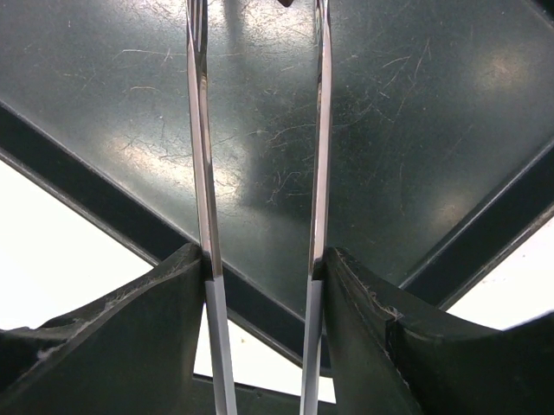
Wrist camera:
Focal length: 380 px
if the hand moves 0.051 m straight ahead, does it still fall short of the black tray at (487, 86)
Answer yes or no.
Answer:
yes
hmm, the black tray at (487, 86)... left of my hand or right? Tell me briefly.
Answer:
Right, no doubt.
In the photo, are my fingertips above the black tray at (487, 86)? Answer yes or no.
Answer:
No.
